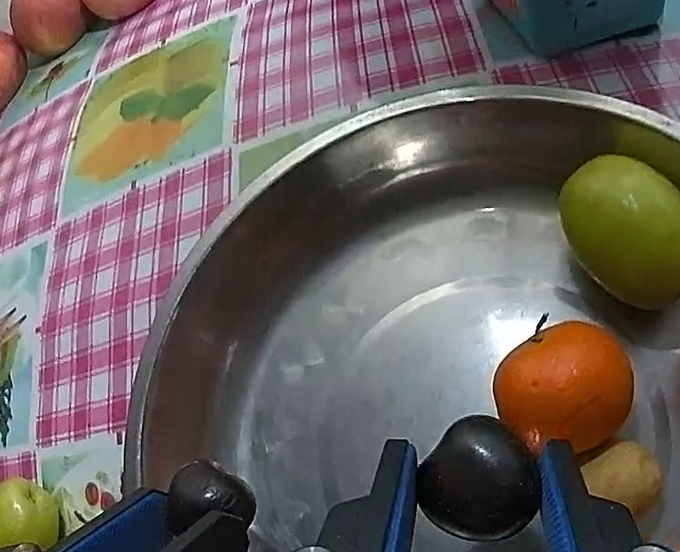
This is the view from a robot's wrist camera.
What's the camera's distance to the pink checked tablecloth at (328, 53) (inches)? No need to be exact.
10 in
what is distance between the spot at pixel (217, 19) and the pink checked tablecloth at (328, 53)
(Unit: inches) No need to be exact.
4 in
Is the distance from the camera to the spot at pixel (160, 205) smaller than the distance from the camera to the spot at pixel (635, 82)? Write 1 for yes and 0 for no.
0
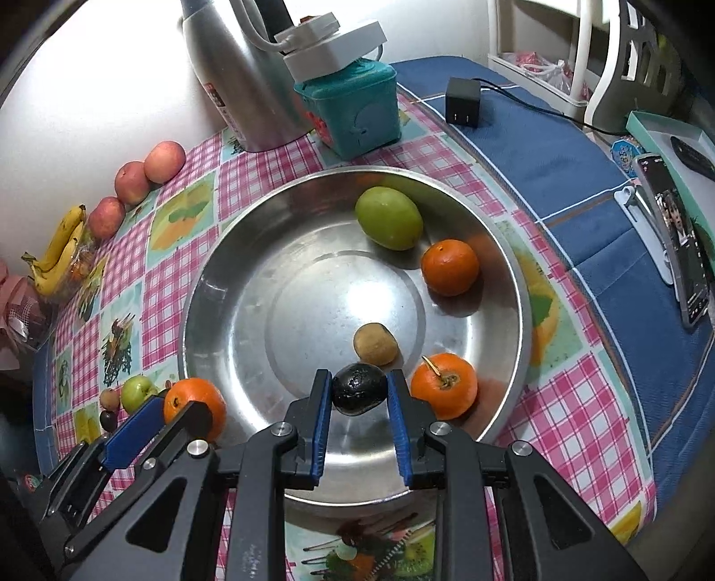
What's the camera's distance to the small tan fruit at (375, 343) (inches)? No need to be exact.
6 in
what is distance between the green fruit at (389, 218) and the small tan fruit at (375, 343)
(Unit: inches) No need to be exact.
3 in
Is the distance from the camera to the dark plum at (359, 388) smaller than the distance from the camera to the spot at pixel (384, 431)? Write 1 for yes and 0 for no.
1
